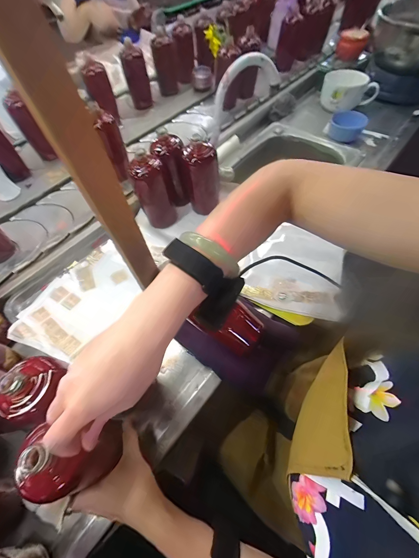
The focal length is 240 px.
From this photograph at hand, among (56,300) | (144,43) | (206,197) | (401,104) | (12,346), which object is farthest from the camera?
(144,43)

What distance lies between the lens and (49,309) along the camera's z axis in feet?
1.728

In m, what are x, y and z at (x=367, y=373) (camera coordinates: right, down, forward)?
(0.156, 0.094, 0.239)

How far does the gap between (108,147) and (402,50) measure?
4.142 ft

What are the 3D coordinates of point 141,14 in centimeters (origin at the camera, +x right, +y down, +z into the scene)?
(-34.6, -134.4, 122.3)

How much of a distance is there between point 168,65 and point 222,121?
33.1 centimetres

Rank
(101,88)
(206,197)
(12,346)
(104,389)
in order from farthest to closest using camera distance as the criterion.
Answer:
(101,88) → (206,197) → (12,346) → (104,389)

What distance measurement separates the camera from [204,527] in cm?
31.4

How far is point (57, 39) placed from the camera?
47.57 inches

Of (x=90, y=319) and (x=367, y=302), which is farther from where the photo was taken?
(x=90, y=319)

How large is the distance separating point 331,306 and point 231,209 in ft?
1.182

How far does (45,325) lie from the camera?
504 millimetres

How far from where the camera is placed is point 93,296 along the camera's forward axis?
0.548 metres

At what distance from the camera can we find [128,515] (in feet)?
0.960

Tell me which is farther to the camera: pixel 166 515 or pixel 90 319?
pixel 90 319

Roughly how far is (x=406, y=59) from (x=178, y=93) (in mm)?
874

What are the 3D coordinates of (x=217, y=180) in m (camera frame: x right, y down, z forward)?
(0.019, -0.251, 0.612)

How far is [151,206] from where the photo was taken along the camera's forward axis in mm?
597

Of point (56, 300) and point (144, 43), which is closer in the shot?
point (56, 300)

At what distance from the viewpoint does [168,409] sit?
0.428 m

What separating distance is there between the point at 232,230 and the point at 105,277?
0.408 m

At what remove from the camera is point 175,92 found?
986 mm

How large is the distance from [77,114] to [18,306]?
0.477 m
